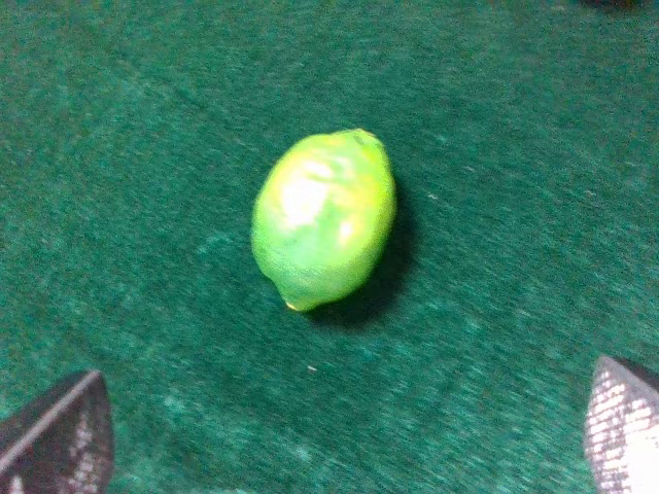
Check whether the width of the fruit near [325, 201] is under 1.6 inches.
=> No
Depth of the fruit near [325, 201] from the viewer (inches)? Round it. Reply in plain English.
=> Measured from the camera, the fruit near [325, 201] is 10 inches away.
